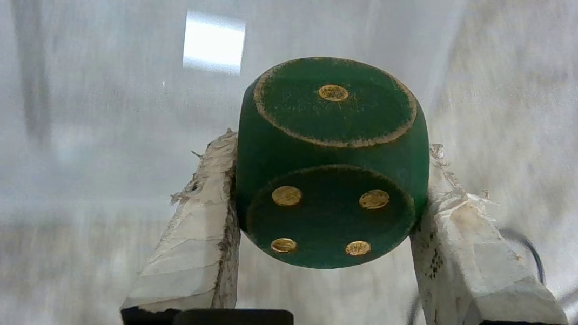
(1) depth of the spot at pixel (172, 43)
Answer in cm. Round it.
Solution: The spot at pixel (172, 43) sits about 25 centimetres away.
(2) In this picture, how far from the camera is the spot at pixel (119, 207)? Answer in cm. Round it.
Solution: 28 centimetres from the camera.
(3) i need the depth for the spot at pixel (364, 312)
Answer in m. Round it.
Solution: Around 0.42 metres.
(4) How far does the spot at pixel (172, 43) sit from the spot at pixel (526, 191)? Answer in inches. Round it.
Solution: Looks like 18 inches.
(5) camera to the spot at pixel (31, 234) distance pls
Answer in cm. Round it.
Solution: Somewhere near 27 centimetres.
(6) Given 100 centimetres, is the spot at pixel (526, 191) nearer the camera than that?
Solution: yes
